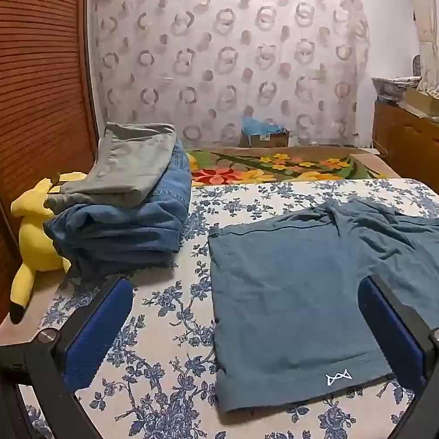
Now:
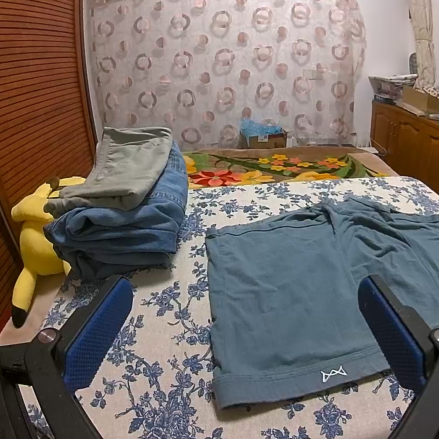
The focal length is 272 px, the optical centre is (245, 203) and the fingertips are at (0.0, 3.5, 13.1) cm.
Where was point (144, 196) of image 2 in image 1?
[147, 194]
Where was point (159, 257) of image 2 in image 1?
[161, 256]
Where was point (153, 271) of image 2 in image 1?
[154, 270]
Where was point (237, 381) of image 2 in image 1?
[241, 384]
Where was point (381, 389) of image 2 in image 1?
[385, 392]
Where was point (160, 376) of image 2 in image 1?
[162, 378]
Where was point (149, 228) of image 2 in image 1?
[152, 227]
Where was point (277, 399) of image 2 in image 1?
[282, 403]
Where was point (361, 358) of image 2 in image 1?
[366, 362]
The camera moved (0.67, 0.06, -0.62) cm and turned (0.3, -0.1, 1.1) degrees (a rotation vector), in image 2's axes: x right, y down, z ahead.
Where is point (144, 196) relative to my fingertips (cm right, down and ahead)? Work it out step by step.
In image 1: (147, 194)
Lens distortion: small
With the camera's turn undone = (147, 194) rotated by (-0.3, 0.1, -1.1) degrees = (147, 197)
Shift in x = 147 - 144 = 3 px, too small to triangulate
Depth: about 32.9 cm
Right of the camera: about -12.7 cm
Down from the camera: about -0.9 cm
Offset = (right, down, depth) - fingertips = (-12.7, -0.9, 32.9) - (0.0, 3.5, 13.1) = (-12.7, -4.4, 19.8) cm
Between the fingers? no
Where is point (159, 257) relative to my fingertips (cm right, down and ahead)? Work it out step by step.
In image 1: (161, 256)
Lens distortion: small
With the camera's turn undone = (161, 256) rotated by (-0.3, 0.1, -1.1) degrees = (162, 259)
Shift in x = 162 - 159 = 3 px, too small to triangulate
Depth: about 32.7 cm
Right of the camera: about -10.7 cm
Down from the camera: about 6.9 cm
Offset = (right, down, depth) - fingertips = (-10.7, 6.9, 32.7) - (0.0, 3.5, 13.1) = (-10.7, 3.4, 19.6) cm
Between the fingers? no
